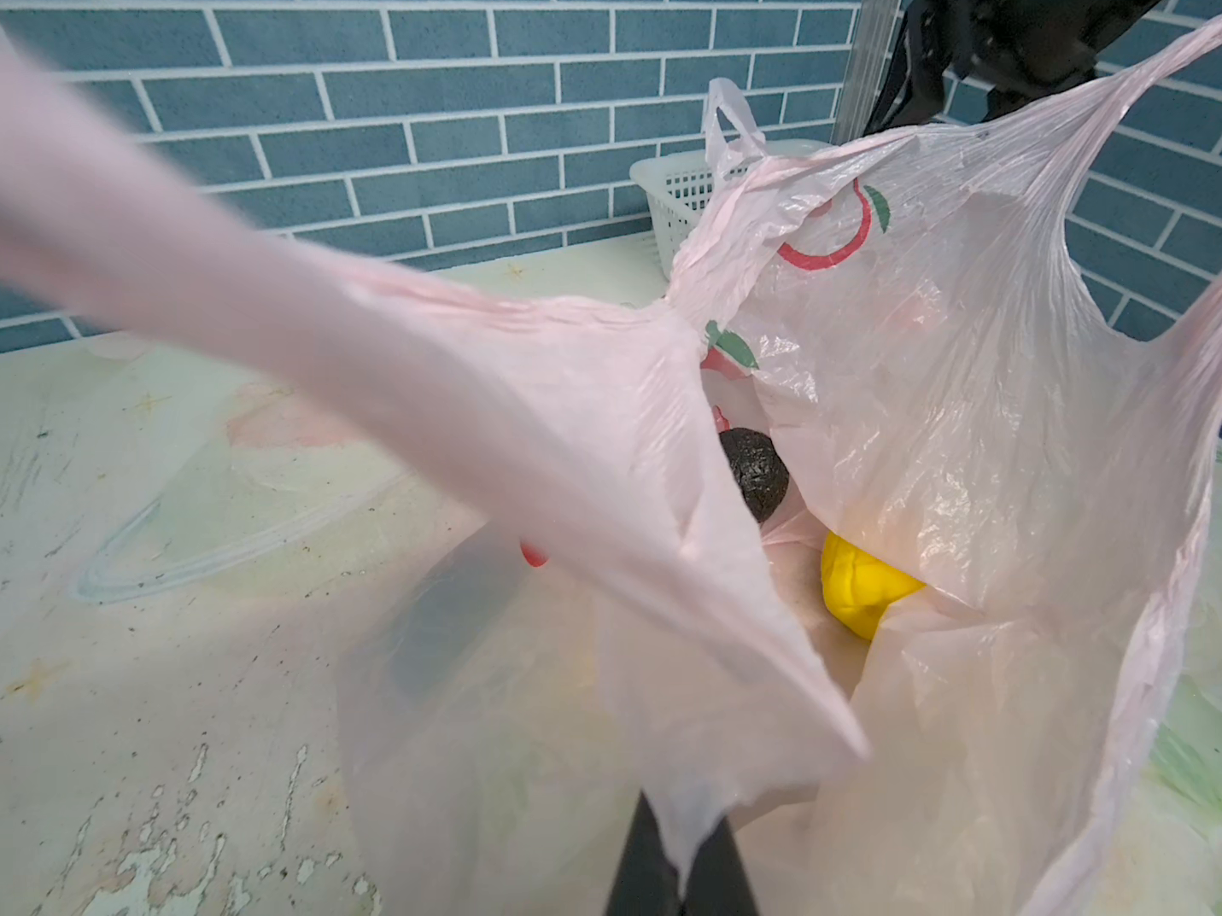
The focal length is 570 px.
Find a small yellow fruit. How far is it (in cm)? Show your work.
Location: (863, 583)
Edge pixels: (842, 622), (876, 559)
Apparent size = √((876 - 842)² + (622 - 559)²) = 72 px
Actual size ≈ 3.8 cm
Distance = focal length × actual size / apparent size = 570 × 3.8 / 72 = 30.1 cm
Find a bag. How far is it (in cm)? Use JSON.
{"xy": [972, 380], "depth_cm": 26.0}
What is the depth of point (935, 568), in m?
0.277
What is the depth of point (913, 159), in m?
0.237
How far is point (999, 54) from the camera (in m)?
0.314
